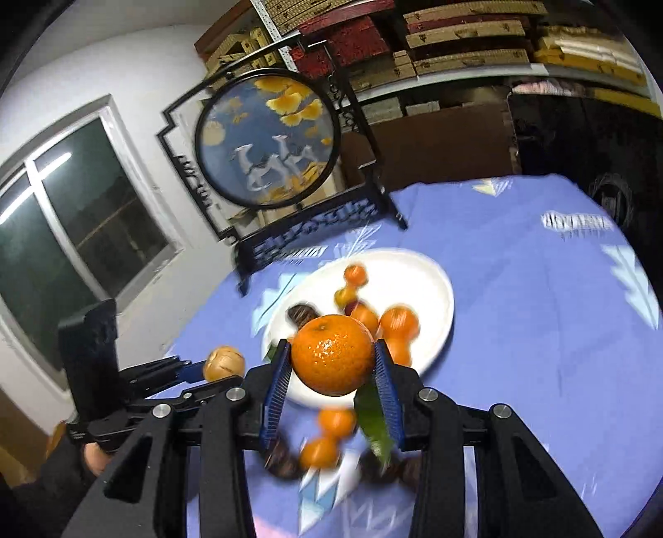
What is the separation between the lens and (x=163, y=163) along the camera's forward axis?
1.079 metres

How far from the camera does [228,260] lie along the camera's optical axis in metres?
1.505

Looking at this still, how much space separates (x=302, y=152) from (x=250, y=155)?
4.18 inches

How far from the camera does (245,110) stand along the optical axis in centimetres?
39.9

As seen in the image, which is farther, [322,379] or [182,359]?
[182,359]

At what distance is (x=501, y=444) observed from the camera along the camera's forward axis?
1.96 inches

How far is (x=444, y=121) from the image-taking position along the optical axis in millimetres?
873

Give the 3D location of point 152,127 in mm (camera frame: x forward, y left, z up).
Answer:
(968, 1024, 876)

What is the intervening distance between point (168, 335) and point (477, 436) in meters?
1.483

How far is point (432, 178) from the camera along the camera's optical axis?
42.26 inches

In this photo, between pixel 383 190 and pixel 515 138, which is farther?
pixel 515 138

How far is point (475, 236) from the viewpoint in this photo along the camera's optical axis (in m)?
0.384

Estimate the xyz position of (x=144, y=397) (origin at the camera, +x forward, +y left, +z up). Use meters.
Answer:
(0.170, 0.175, -0.107)

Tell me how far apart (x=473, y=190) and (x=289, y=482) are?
0.639m

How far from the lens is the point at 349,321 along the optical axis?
121 millimetres

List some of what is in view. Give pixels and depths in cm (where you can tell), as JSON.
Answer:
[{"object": "green leaf", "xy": [373, 418]}, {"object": "orange mandarin", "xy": [332, 354], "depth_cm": 10.9}, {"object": "plate", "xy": [435, 290], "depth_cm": 30.5}, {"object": "tan fruit", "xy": [223, 363], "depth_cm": 18.6}]

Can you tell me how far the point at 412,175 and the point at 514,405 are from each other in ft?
3.763

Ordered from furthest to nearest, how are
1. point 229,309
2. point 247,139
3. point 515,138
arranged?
point 515,138, point 229,309, point 247,139
